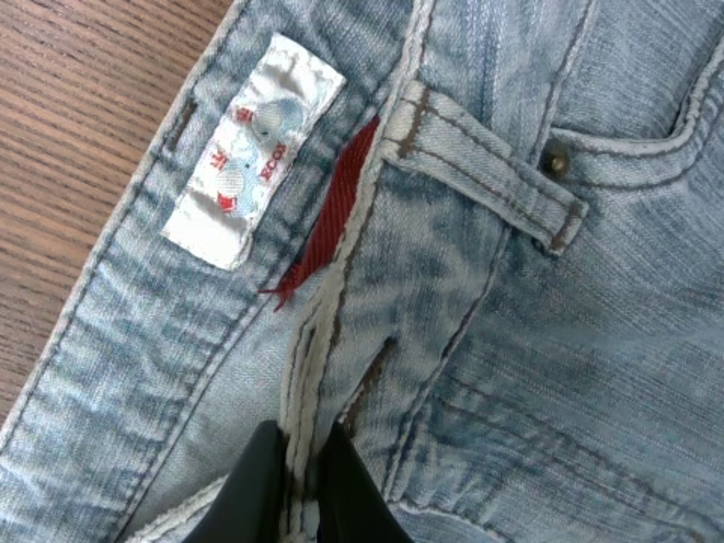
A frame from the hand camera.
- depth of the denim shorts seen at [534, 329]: 13.3 cm
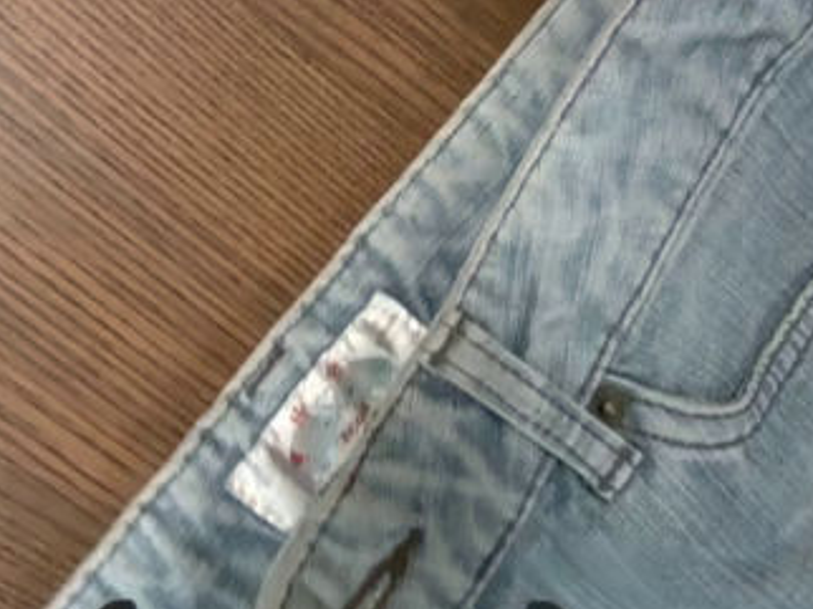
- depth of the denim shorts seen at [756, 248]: 19.8 cm
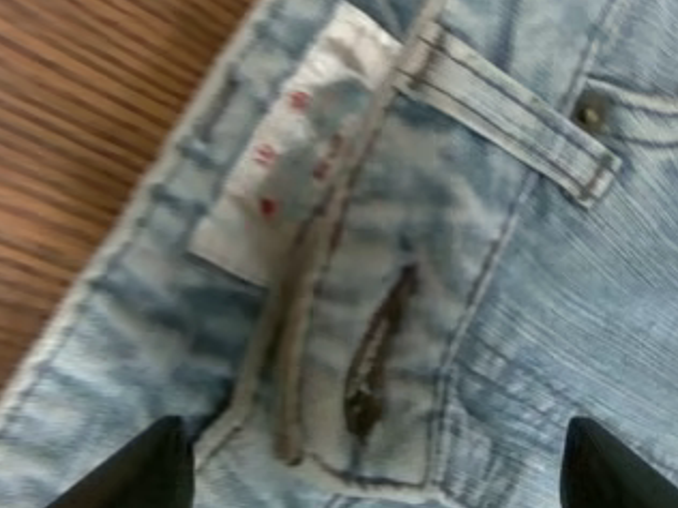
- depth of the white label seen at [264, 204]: 13.0 cm
